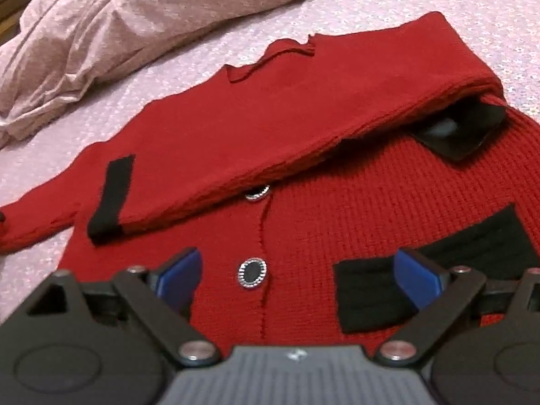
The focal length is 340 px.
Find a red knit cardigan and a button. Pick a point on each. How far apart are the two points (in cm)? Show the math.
Red knit cardigan: pixel (386, 207), depth ≈ 21.1 cm
Button: pixel (252, 272), depth ≈ 20.9 cm
Gap in the image plane ≈ 9.4 cm
Depth gap = 21.1 - 20.9 = 0.2 cm
Total distance = √(gap in the image plane² + depth gap²) = √(9.4² + 0.2²) = 9.4 cm
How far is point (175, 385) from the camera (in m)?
0.045
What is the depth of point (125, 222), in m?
0.268
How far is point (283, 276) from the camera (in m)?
0.203
